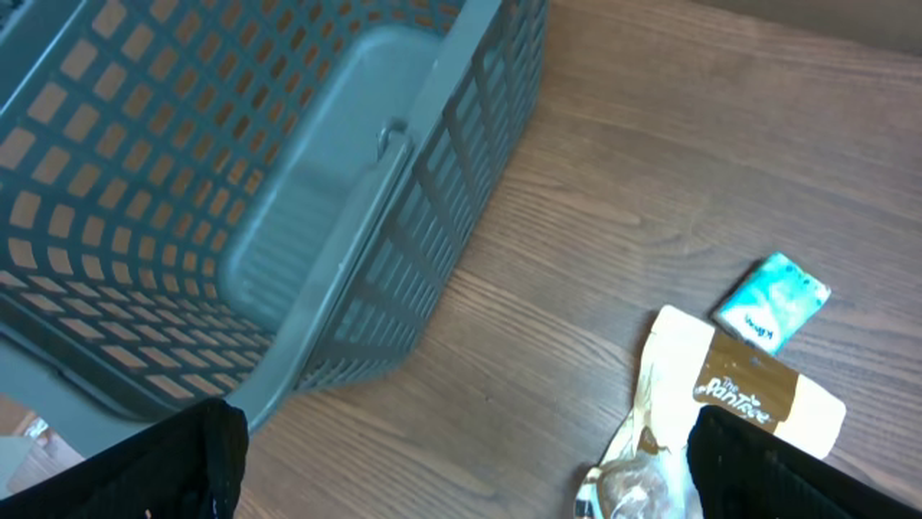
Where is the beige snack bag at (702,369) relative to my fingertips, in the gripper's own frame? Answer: right by 185 mm / down by 161 mm / forward by 215 mm
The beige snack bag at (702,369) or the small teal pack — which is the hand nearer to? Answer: beige snack bag
